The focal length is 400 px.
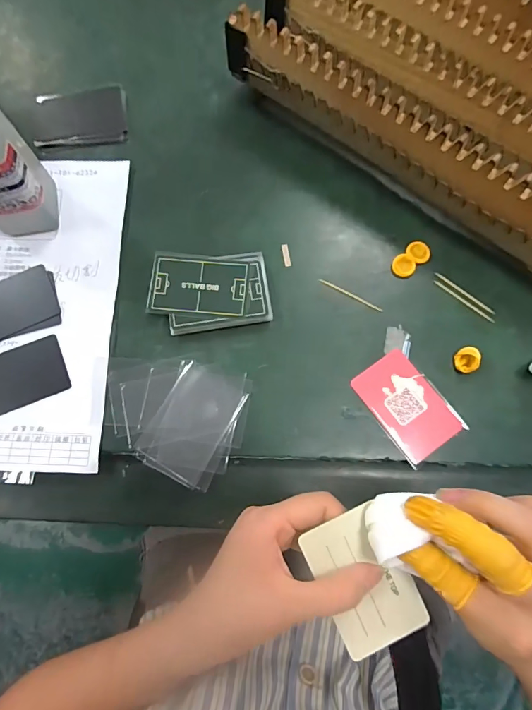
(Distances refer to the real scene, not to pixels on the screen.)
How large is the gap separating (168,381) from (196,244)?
0.13m

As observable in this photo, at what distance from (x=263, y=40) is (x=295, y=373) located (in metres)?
0.28

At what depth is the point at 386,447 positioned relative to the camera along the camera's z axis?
32.5cm

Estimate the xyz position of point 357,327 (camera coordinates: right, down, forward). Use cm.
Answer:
(8.0, -2.3, 35.5)

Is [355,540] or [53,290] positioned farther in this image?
[53,290]

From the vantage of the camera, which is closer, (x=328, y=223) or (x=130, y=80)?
(x=328, y=223)

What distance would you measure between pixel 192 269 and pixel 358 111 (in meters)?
0.19

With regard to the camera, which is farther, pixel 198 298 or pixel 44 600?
pixel 44 600

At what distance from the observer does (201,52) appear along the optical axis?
1.456 ft

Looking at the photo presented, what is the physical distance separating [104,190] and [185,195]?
77 mm

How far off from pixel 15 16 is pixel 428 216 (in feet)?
1.56

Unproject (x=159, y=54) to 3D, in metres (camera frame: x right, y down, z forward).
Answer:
(-0.113, -0.311, 0.442)

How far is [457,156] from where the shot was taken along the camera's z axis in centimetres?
32.6

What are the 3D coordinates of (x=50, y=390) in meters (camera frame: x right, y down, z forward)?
(-0.184, 0.032, 0.331)

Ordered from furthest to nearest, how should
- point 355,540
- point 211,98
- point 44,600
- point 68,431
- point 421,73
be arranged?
1. point 44,600
2. point 211,98
3. point 421,73
4. point 68,431
5. point 355,540

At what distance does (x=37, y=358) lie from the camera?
13.20 inches

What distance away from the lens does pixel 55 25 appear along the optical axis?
0.45m

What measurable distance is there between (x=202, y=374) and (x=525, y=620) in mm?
262

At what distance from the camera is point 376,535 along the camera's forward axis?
8.51 inches

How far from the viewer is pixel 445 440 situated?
325 mm

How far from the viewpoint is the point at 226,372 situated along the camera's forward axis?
335 mm

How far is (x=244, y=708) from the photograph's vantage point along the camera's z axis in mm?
223

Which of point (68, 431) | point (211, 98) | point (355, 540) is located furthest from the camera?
point (211, 98)
